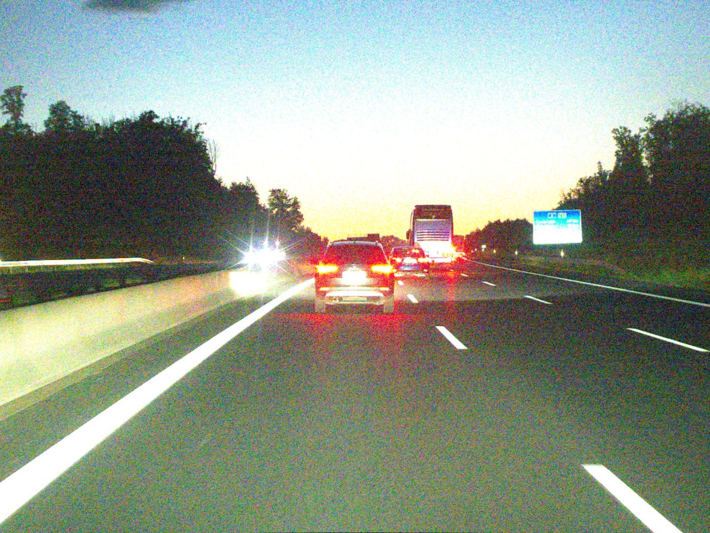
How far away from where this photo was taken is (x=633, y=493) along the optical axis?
9.53m

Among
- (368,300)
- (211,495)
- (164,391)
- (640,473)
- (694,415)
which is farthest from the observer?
(368,300)

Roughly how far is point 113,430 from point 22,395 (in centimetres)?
215

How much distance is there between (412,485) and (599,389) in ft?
23.2

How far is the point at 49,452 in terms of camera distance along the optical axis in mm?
11153

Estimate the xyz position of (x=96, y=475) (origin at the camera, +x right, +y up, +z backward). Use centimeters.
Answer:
(-170, -137, -1003)

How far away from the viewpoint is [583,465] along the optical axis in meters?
10.6

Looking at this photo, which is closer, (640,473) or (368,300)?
(640,473)

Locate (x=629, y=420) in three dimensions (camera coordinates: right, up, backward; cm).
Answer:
(244, -136, -1350)

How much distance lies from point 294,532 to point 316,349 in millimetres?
13934

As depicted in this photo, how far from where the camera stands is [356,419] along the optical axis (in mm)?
13501

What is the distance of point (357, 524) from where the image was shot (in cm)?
839

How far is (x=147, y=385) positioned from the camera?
54.5 feet

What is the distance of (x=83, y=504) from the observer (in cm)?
906

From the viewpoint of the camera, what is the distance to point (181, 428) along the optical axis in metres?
12.7

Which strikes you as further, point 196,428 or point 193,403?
point 193,403

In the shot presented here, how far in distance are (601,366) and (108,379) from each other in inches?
254

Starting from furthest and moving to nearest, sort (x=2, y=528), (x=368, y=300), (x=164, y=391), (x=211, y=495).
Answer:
(x=368, y=300), (x=164, y=391), (x=211, y=495), (x=2, y=528)

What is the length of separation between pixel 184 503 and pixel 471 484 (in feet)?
6.31

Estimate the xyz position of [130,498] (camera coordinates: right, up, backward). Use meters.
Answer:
(-1.35, -1.39, -9.18)

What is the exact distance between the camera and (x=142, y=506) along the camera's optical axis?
896 centimetres

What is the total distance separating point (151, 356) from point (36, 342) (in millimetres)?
4779
